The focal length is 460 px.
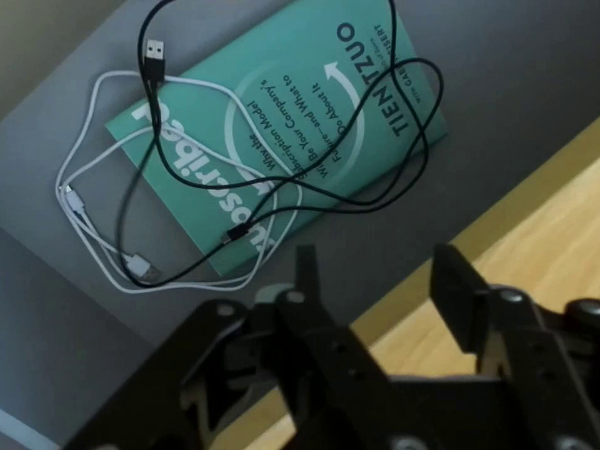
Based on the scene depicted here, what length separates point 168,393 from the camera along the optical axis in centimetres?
8.8

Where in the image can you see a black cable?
(238, 231)

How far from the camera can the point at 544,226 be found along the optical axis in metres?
0.196

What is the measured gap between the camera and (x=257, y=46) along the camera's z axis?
13.73 inches

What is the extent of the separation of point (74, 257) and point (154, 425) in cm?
35.5

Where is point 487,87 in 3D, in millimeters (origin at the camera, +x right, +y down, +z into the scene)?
(161, -118, 400)

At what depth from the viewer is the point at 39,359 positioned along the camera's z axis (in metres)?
0.308

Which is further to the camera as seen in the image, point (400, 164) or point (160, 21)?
point (400, 164)

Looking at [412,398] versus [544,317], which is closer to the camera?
[412,398]

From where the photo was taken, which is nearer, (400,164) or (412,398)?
(412,398)

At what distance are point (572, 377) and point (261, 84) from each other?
0.312 metres

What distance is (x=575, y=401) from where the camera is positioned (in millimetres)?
80

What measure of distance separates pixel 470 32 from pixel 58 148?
349mm

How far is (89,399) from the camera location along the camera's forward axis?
31.9 cm

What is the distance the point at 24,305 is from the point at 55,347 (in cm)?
4.0

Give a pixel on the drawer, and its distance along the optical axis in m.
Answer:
(448, 200), 0.427 m

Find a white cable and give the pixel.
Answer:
(139,265)

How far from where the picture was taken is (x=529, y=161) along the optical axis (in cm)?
42.8

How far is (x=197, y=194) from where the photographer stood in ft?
1.229

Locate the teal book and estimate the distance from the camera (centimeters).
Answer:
(299, 112), 36.8 centimeters

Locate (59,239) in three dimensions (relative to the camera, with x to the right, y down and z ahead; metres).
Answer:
(-0.205, 0.013, 0.386)
